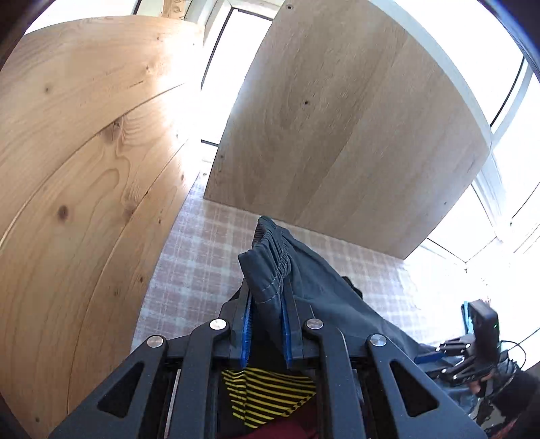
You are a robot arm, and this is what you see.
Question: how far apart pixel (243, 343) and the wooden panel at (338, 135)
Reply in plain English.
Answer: About 0.297m apart.

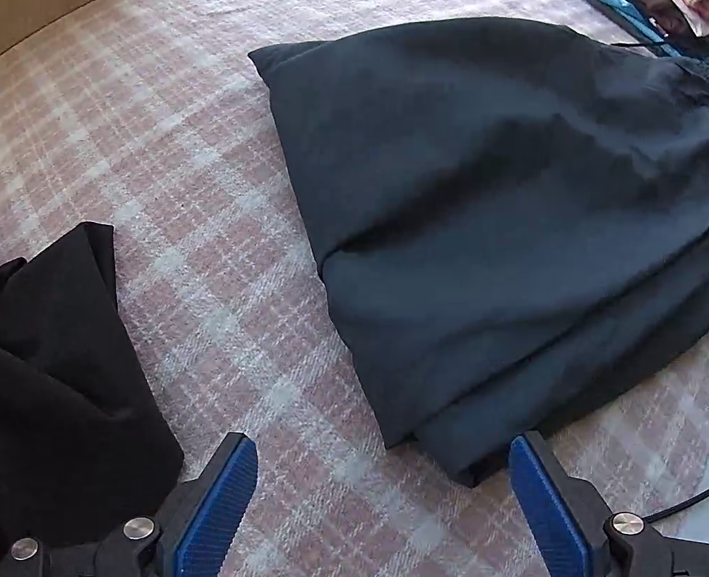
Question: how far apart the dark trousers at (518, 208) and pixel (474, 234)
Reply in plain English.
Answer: About 0.029m apart.

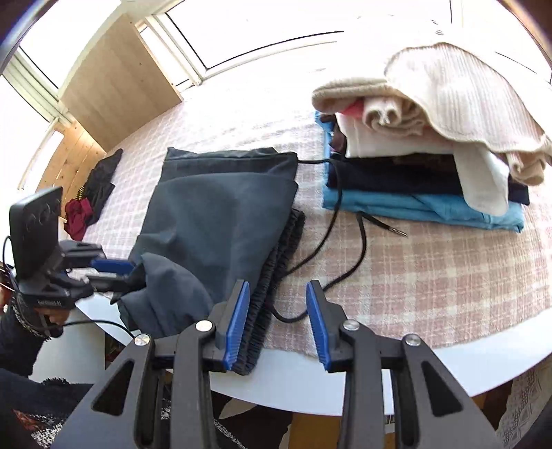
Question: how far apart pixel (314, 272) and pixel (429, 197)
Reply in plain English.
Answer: About 0.140m apart.

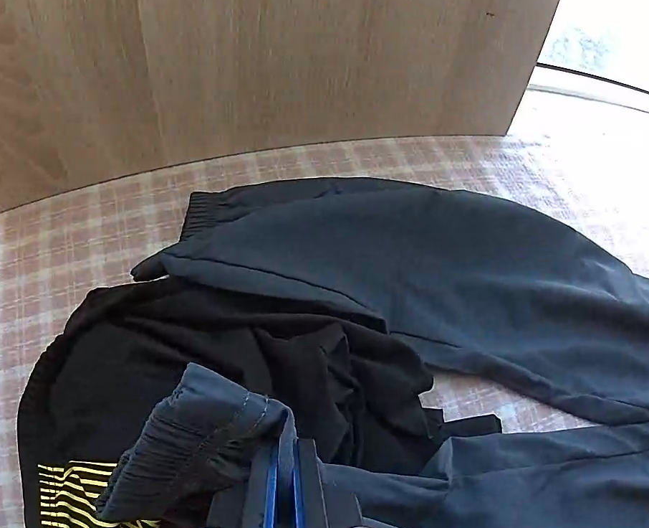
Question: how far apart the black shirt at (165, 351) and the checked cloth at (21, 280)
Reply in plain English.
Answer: About 0.180m apart.

